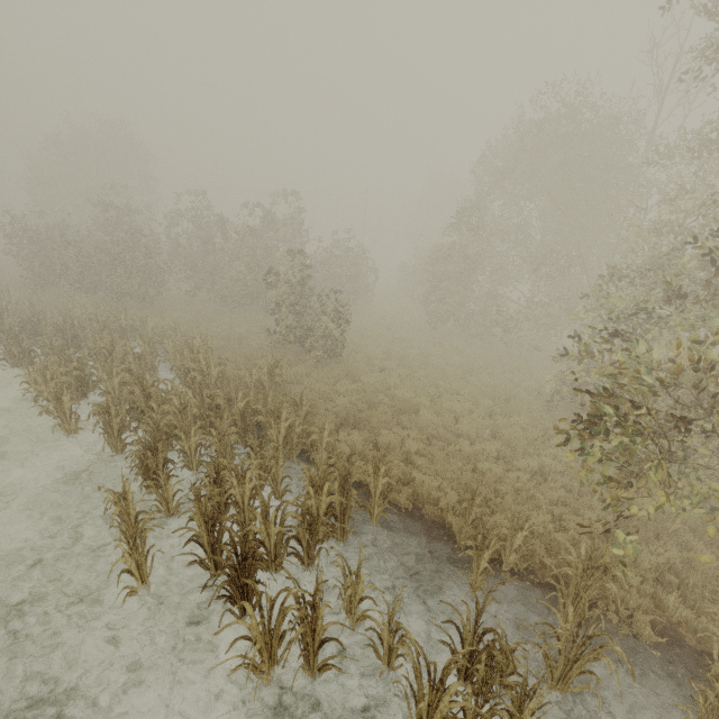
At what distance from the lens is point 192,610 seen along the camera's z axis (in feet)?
18.2

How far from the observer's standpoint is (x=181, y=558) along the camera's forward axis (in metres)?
6.36

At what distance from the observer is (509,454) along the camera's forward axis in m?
9.27

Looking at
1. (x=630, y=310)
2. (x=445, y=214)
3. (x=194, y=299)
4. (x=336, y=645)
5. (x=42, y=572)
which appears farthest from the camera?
(x=445, y=214)

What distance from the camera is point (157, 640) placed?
17.0ft

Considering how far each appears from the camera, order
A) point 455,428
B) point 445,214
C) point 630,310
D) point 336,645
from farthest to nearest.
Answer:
point 445,214 → point 455,428 → point 630,310 → point 336,645

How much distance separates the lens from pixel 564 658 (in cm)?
436

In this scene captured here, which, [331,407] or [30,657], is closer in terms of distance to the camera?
[30,657]

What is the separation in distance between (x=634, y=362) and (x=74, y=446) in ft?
39.3

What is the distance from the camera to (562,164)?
51.7ft

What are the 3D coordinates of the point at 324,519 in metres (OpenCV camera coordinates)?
(-0.56, 2.53, 5.68)

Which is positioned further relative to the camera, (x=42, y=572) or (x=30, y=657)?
(x=42, y=572)

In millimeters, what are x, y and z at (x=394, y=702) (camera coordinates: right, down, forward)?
(456, 4423, 4633)

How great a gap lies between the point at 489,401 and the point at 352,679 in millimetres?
9101

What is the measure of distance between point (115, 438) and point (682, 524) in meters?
12.6

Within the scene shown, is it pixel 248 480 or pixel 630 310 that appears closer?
pixel 248 480

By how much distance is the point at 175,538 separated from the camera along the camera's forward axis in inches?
266

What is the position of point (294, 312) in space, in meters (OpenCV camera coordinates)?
(-2.65, -1.91, 14.76)

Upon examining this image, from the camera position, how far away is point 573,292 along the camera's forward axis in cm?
1517

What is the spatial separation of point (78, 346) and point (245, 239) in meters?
10.6

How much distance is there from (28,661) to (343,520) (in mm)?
4626
